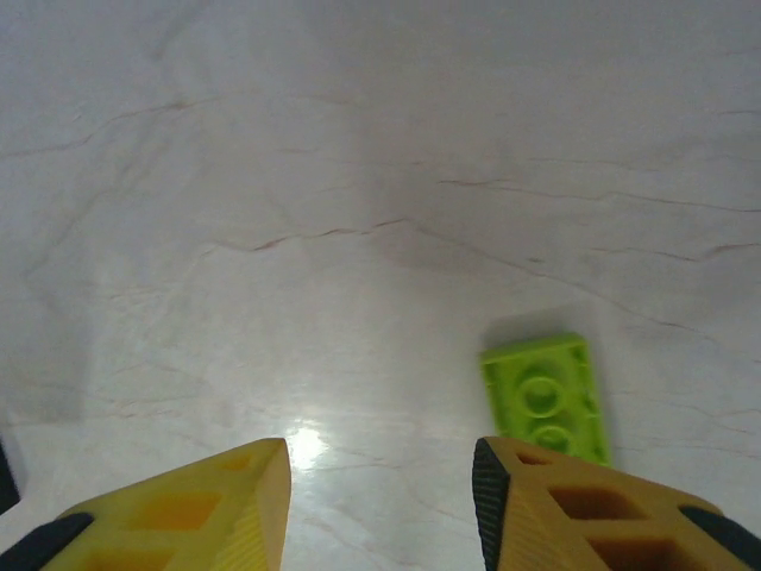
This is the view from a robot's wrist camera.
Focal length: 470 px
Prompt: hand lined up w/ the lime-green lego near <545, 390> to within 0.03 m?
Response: No.

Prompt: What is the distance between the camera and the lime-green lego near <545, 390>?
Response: 0.14 m.

